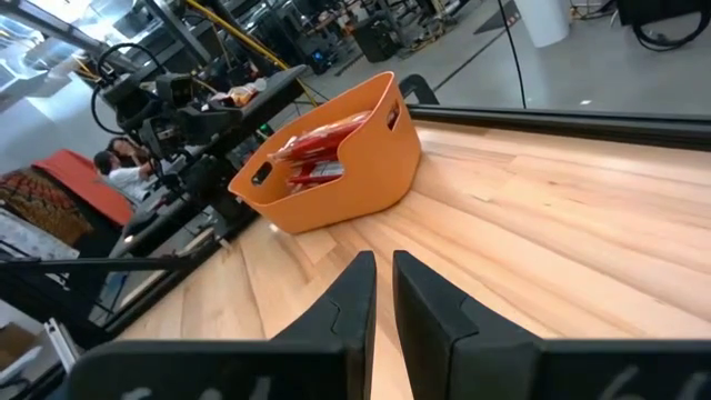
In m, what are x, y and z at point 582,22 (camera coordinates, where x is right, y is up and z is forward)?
(1.547, 1.202, 2.388)

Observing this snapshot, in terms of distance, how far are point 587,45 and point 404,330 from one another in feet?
8.771

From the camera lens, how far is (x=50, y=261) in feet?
2.035

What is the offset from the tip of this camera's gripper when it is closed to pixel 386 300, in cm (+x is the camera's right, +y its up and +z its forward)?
(2.2, -7.7, 23.9)

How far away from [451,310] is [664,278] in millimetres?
239

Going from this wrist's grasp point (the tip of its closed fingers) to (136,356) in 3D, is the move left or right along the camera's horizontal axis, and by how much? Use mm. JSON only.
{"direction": "left", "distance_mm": 32}

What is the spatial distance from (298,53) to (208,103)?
4691 mm

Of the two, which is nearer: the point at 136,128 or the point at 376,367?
the point at 376,367

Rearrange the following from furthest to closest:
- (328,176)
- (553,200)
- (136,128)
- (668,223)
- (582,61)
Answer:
(582,61) > (136,128) > (328,176) > (553,200) > (668,223)

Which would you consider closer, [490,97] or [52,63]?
[490,97]

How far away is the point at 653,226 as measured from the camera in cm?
25.3

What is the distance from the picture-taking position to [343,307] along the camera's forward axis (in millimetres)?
69

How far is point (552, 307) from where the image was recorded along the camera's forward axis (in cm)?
25.1

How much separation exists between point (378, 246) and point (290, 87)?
2.386 feet

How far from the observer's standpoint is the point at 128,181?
3.167m

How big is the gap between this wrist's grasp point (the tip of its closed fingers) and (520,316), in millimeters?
199

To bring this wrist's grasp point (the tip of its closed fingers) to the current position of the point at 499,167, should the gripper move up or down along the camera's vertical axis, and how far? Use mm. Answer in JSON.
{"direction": "up", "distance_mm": 57}

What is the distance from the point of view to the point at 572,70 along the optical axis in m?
2.039

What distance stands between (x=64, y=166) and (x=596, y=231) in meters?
4.685

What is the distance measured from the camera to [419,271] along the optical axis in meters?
0.089

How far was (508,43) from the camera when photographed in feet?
9.387

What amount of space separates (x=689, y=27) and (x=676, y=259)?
212.7cm

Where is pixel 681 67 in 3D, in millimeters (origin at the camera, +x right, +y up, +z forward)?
(1440, 588, 1559)

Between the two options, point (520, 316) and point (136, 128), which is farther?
point (136, 128)

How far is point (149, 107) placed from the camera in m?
0.587

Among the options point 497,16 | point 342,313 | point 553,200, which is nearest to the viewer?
point 342,313

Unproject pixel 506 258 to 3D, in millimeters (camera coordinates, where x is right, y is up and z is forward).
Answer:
(131, -48, 305)
